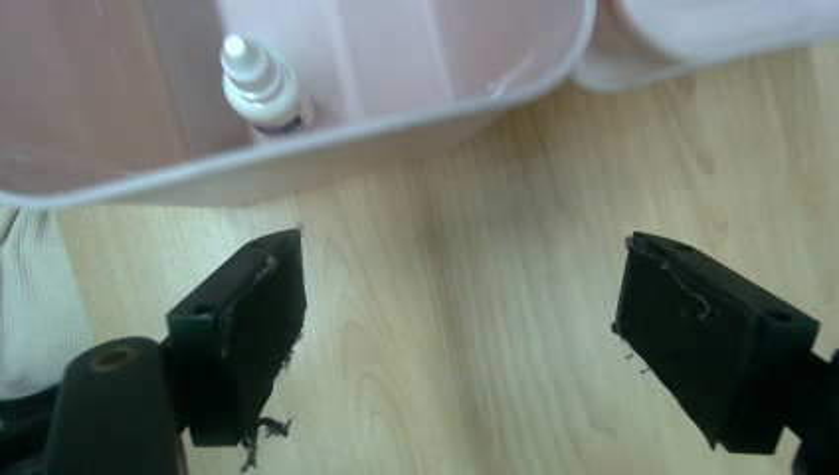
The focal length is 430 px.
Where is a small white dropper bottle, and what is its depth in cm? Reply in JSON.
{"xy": [264, 92], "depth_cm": 15.5}
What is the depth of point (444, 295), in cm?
23.6
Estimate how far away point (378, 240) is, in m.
0.23
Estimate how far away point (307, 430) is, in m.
0.23
